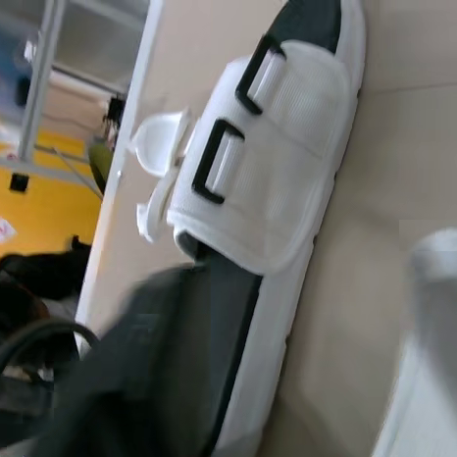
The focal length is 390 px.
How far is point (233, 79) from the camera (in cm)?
17.4
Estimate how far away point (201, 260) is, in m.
0.139
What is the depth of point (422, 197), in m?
0.159
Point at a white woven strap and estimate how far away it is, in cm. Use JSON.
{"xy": [259, 164], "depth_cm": 17.4}
